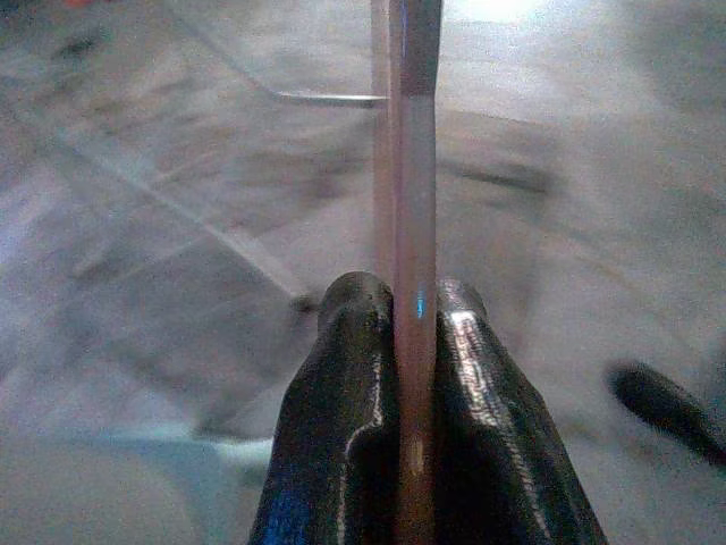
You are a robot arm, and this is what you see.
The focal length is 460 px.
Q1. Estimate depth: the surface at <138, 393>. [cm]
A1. 87.5 cm

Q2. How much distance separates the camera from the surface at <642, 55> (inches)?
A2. 35.2 in

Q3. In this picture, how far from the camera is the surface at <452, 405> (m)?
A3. 0.061 m

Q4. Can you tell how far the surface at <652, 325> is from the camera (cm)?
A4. 69.5 cm

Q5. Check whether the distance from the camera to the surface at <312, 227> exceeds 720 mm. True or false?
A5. true

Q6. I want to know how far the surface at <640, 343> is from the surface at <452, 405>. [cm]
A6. 74.6 cm

